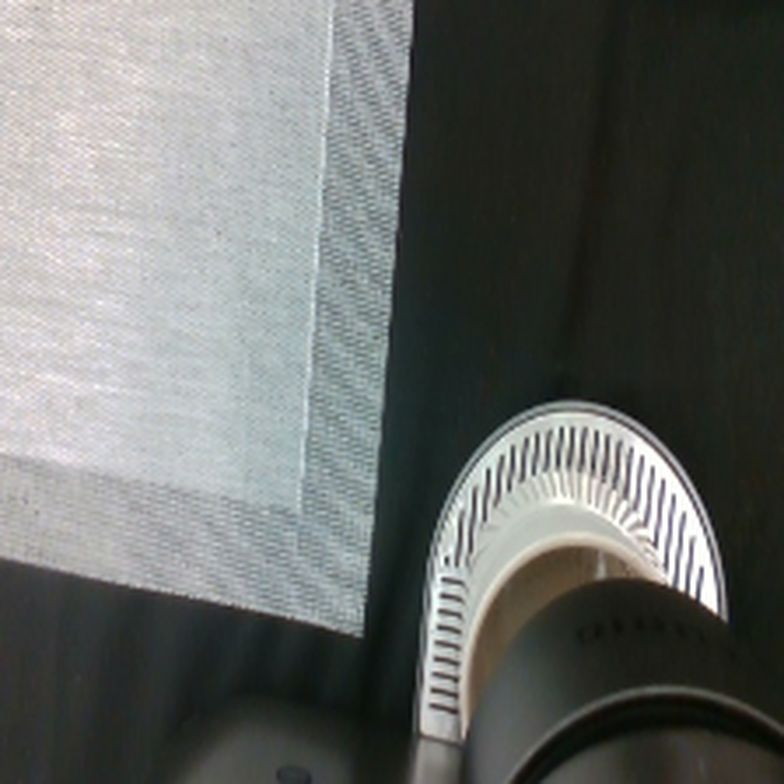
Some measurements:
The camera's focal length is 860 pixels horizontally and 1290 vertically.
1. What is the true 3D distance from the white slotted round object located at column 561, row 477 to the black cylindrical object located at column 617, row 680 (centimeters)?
22.7 centimeters
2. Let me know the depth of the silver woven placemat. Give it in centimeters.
47.1 centimeters
